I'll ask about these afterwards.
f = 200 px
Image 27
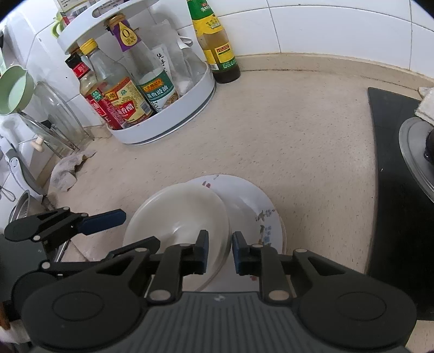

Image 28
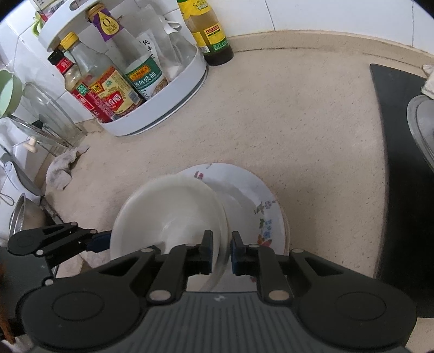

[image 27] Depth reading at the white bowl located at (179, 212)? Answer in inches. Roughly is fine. It's 7 inches away.
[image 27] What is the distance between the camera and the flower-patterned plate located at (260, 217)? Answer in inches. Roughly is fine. 8 inches.
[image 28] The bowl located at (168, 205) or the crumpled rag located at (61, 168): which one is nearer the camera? Should be the bowl.
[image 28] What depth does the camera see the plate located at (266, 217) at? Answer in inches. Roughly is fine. About 7 inches.
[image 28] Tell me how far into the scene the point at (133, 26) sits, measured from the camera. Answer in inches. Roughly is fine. It's 11 inches away.
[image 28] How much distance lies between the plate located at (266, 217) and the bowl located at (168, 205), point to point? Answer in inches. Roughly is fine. That's roughly 4 inches.
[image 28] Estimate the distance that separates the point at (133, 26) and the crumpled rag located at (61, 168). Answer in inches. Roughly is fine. About 17 inches.
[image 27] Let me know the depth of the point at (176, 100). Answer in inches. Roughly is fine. Roughly 15 inches from the viewpoint.
